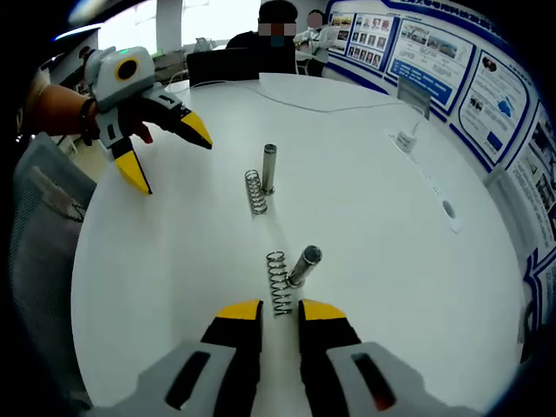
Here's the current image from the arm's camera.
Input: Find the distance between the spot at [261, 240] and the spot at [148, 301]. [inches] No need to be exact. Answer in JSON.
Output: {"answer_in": 5}
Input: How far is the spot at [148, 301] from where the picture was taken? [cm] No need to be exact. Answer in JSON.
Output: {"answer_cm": 12}
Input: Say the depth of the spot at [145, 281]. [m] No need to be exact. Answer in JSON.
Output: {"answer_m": 0.13}
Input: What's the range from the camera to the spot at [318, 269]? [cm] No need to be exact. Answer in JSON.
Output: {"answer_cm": 15}
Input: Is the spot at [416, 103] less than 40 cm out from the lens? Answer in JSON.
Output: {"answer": false}
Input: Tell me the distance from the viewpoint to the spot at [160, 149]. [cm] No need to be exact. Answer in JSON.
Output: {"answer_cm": 23}
